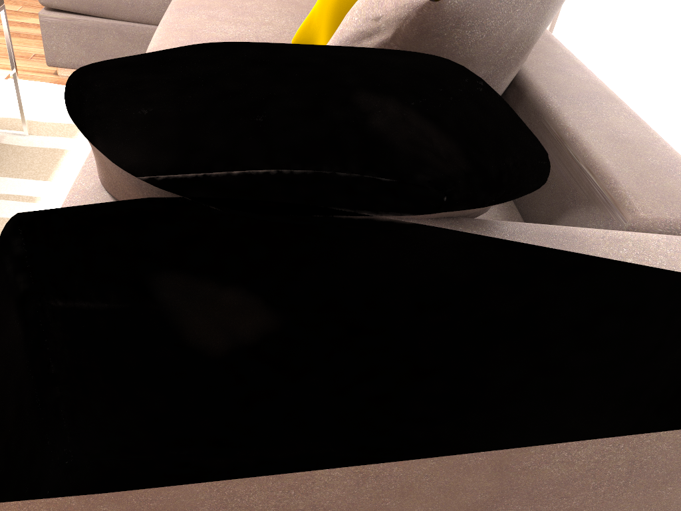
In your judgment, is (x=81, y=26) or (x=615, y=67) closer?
(x=615, y=67)

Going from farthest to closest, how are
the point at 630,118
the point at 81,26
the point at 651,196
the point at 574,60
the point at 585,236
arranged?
the point at 81,26, the point at 574,60, the point at 630,118, the point at 651,196, the point at 585,236

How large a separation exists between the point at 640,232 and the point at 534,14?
1.57 ft

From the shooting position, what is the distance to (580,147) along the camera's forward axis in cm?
118

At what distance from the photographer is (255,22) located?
204cm

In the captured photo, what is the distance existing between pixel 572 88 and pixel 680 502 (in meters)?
0.94

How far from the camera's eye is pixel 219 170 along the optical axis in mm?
1242

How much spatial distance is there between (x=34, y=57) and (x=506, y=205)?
8.58ft

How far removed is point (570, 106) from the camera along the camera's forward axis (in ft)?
4.39

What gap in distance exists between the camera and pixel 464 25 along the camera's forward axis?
999mm

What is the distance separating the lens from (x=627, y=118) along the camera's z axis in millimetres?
1331

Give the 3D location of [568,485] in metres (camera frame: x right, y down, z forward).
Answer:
(0.37, 0.37, 0.94)

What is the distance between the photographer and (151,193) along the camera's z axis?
0.92 metres

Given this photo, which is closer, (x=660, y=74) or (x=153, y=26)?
(x=660, y=74)

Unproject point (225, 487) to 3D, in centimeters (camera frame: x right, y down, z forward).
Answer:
(-17, 35, 88)

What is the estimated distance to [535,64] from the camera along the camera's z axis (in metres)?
1.54

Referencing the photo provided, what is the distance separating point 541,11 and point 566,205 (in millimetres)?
387

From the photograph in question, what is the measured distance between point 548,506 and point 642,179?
609mm

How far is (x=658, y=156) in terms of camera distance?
119 centimetres

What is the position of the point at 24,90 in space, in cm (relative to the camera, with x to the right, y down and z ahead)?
(-140, -73, 262)

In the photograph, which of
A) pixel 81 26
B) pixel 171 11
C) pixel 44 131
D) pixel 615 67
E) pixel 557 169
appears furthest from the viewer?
pixel 81 26

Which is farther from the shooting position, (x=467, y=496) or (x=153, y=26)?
(x=153, y=26)

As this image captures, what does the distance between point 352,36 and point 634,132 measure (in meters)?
0.65
